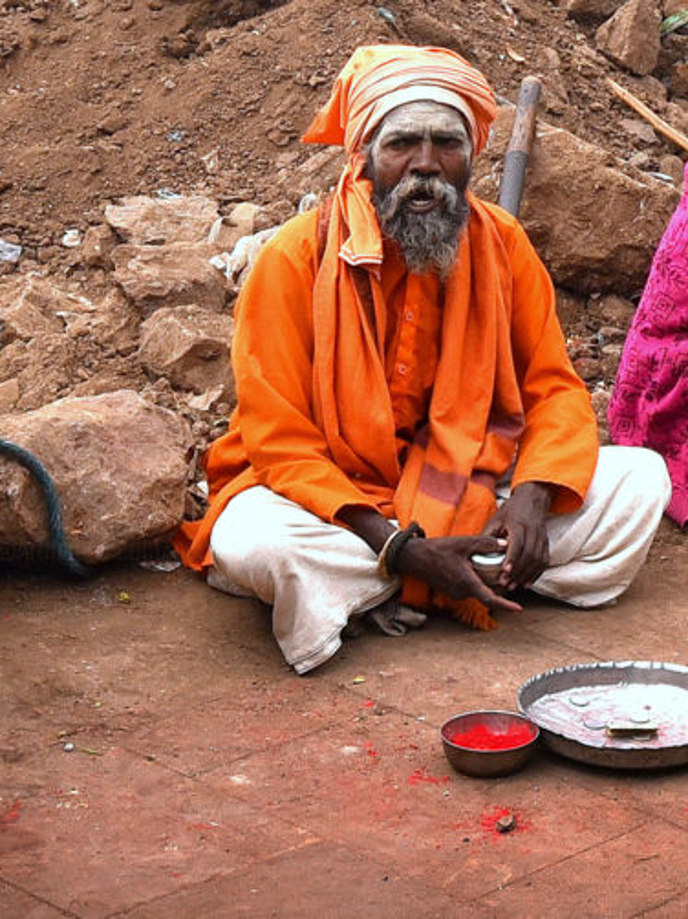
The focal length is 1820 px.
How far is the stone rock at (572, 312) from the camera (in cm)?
778.9
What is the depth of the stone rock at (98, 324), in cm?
738.3
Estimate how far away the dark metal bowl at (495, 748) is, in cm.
443.4
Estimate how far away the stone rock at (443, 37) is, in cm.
879.7
